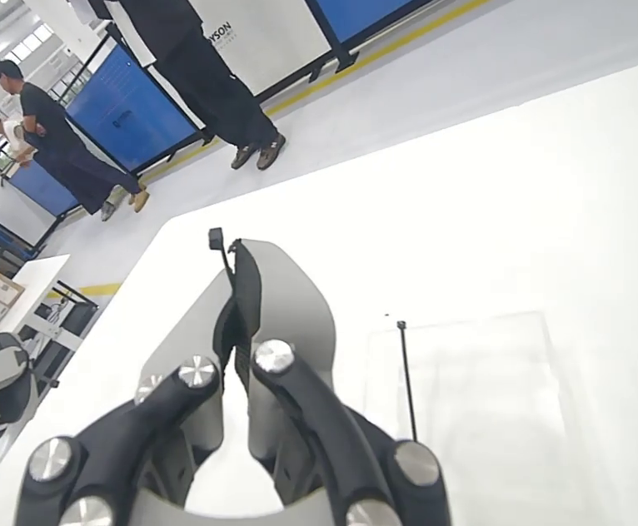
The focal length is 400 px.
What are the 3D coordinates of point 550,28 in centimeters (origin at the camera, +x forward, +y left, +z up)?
(154.4, -78.5, 82.0)

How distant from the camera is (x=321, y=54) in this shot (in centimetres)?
242.7

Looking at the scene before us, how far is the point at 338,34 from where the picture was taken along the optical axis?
2312 millimetres

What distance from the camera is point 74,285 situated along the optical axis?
2.894m

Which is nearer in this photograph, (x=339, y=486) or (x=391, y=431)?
(x=339, y=486)

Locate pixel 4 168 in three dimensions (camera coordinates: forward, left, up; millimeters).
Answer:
(3825, 3712, 1137)

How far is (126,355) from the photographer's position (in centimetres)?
48.5

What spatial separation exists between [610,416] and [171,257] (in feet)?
1.820

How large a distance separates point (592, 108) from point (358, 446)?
14.18 inches

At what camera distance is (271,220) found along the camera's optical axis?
1.647 ft

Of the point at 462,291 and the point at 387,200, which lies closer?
the point at 462,291

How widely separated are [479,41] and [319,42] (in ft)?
3.276

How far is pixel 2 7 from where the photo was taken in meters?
4.119

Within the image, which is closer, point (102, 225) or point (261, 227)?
point (261, 227)

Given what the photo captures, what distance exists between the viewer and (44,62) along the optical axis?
14.479 feet

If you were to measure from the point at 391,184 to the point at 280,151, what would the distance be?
1901 mm

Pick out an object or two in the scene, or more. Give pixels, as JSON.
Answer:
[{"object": "zip tie", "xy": [216, 240]}]

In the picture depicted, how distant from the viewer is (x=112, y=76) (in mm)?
2870
